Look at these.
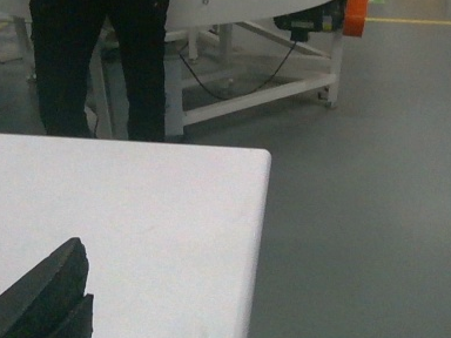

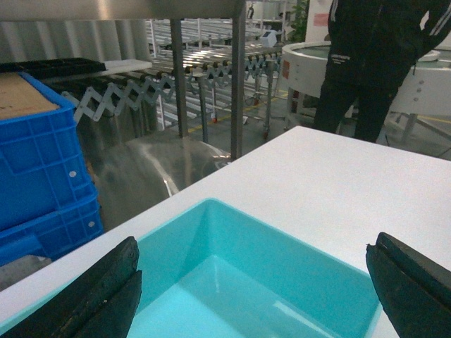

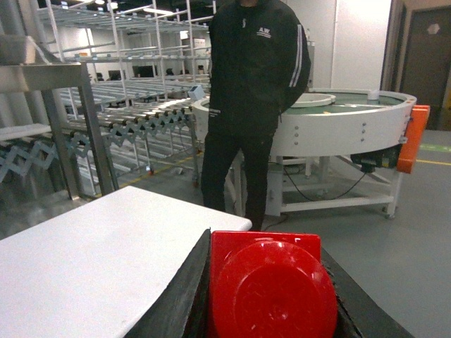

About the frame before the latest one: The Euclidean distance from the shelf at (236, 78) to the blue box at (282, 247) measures 36 inches.
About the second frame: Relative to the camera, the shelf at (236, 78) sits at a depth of 44 inches.
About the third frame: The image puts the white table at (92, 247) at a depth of 26 inches.
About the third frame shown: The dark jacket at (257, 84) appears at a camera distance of 54 inches.
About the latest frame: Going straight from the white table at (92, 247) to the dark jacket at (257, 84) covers 41 inches.
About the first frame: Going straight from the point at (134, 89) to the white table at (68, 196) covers 37 inches.
